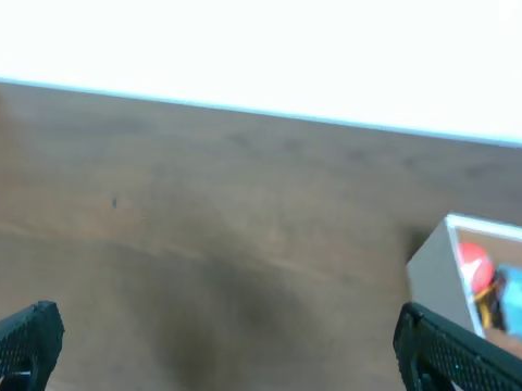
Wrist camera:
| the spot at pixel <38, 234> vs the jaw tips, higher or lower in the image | Higher. |
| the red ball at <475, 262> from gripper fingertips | 0.384 meters. |
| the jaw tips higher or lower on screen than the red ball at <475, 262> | Lower. |
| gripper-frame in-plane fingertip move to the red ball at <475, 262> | Right by 0.266 meters / down by 0.153 meters. |
